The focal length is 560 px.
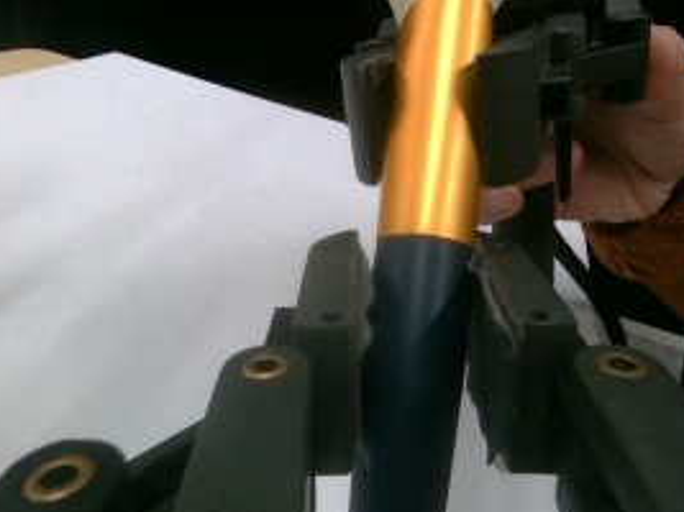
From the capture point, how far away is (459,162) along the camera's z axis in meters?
0.085

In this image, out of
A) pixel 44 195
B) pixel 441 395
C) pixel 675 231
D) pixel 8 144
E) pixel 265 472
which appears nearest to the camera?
pixel 265 472

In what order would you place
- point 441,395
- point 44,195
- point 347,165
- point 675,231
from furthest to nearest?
point 347,165 > point 44,195 > point 675,231 > point 441,395

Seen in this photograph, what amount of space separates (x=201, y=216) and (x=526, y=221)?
0.695 feet

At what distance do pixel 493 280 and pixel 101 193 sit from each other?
316 millimetres

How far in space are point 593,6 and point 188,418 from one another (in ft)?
0.654

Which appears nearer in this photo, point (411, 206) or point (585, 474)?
point (585, 474)

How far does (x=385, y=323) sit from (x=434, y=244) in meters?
0.014

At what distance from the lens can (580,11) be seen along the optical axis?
15.6cm

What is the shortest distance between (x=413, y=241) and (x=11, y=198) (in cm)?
31.0

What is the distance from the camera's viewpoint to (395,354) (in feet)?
0.272

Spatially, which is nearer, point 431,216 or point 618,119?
point 431,216

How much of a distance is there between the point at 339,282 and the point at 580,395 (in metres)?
0.035

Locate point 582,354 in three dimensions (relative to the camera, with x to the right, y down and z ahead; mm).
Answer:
(30, 12, 67)

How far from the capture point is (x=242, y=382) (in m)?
0.065

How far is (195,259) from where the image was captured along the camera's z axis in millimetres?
308

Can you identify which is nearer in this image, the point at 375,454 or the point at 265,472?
the point at 265,472

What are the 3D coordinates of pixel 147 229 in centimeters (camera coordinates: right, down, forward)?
(-11.2, -1.6, 32.3)

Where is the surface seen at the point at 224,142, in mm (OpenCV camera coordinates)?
(-96, -93, 454)

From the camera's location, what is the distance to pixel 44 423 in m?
0.204

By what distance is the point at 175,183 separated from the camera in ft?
1.238

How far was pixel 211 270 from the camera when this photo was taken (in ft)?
0.997

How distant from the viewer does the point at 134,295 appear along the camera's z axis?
0.896 feet
